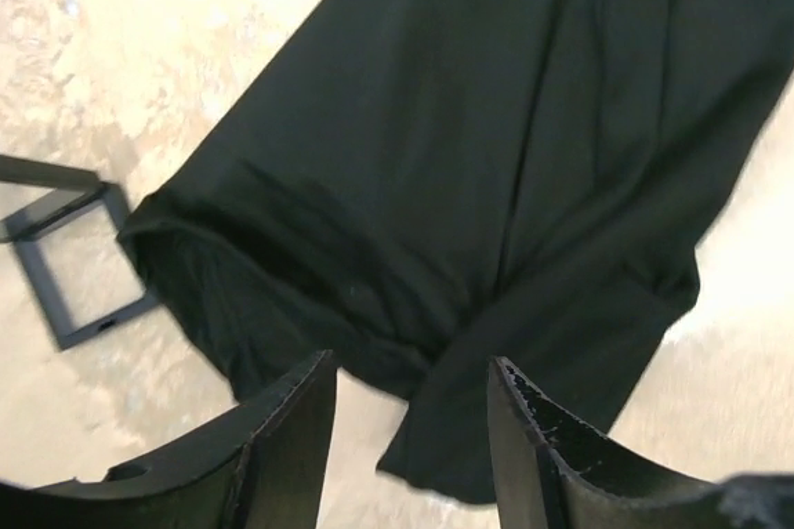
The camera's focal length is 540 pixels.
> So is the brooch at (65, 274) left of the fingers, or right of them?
Left.
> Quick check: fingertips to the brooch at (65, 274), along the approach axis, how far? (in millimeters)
Approximately 117 mm.
